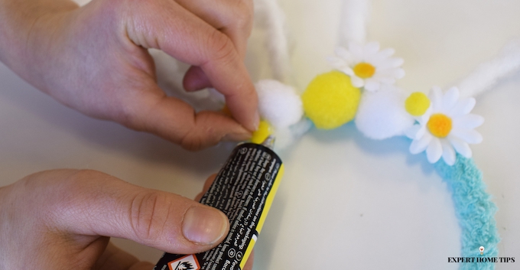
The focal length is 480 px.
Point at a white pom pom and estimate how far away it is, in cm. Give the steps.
Location: (383, 114)
Opposite edges: (355, 125), (404, 105)
Span in pixels = √((404 - 355)² + (125 - 105)²) = 53 px
Physical span ≈ 1.9 cm
Depth = focal length × physical span / span in pixels = 480 × 1.9 / 53 = 17.2 cm
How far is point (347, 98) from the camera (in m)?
0.172
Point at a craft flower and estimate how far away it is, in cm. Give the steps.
Location: (443, 125)
Opposite edges: (418, 93), (468, 157)
Span in pixels = √((468 - 418)² + (157 - 93)²) = 81 px
Physical span ≈ 2.8 cm
Depth = focal length × physical span / span in pixels = 480 × 2.8 / 81 = 16.6 cm
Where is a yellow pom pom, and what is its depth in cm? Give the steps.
Location: (331, 100)
Opposite edges: (312, 121), (349, 77)
Span in pixels = √((349 - 312)² + (121 - 77)²) = 57 px
Physical span ≈ 2.1 cm
Depth = focal length × physical span / span in pixels = 480 × 2.1 / 57 = 17.7 cm
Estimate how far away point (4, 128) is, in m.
0.188
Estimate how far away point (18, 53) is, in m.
0.181
